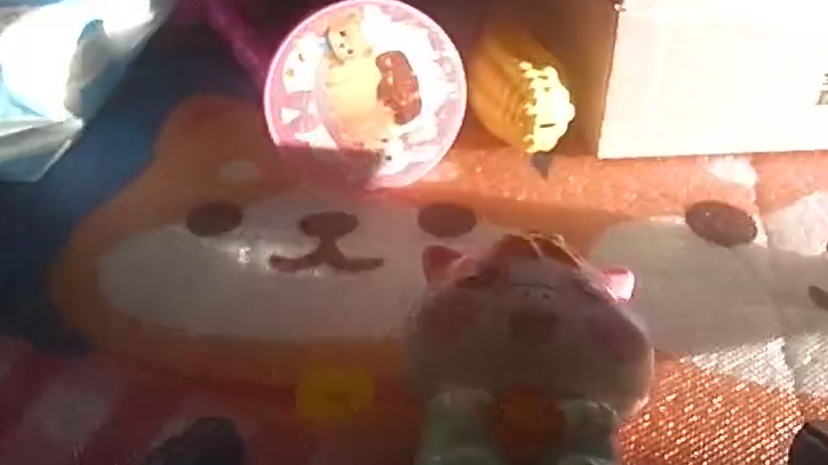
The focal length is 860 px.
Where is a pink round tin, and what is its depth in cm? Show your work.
Pixel: (366, 91)
Endpoints: (277, 48), (460, 122)
Size in the image = sqrt((460 - 277)**2 + (122 - 48)**2) = 197 px
True size ~ 5.5 cm
Depth = focal length * true size / size in the image = 860 * 5.5 / 197 = 24.0 cm
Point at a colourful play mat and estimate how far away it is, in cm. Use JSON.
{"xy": [741, 381], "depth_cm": 19.4}
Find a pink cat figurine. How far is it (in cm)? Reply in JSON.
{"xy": [530, 381], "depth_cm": 14.9}
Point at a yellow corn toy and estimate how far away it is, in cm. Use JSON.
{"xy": [524, 89], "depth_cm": 25.1}
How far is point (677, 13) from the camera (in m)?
0.243
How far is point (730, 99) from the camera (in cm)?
26.4
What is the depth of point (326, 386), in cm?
18.3
